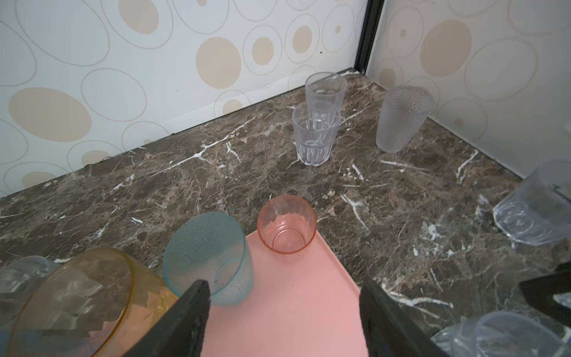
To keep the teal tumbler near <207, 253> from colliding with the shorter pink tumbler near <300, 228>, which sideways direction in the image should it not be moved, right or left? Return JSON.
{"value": "right"}
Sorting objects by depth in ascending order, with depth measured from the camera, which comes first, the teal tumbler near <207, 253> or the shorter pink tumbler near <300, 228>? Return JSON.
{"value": "the teal tumbler"}
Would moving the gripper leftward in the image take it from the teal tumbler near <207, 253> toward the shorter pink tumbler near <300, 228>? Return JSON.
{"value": "no"}
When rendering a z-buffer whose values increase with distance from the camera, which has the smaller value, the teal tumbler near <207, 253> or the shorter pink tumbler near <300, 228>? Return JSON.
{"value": "the teal tumbler"}
